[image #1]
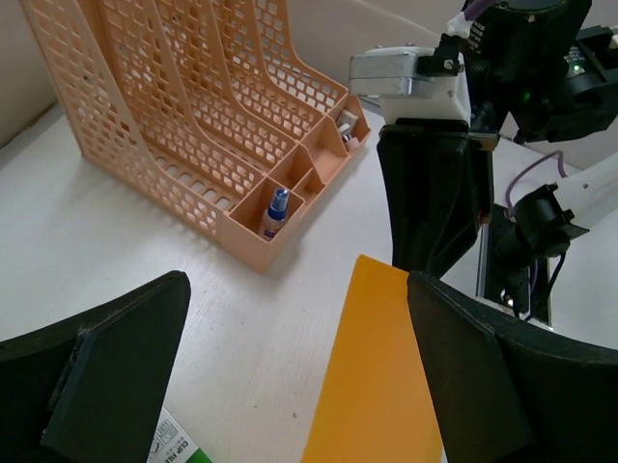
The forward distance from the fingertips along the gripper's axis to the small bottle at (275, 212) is 22.3 cm.
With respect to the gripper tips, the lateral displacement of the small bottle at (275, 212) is 3.6 cm to the left.
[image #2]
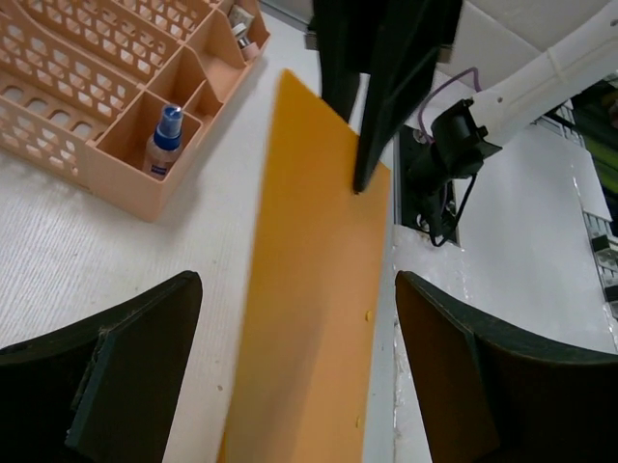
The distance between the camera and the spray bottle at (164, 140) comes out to 32.6 cm.
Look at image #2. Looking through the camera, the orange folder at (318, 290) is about 14.5 cm away.
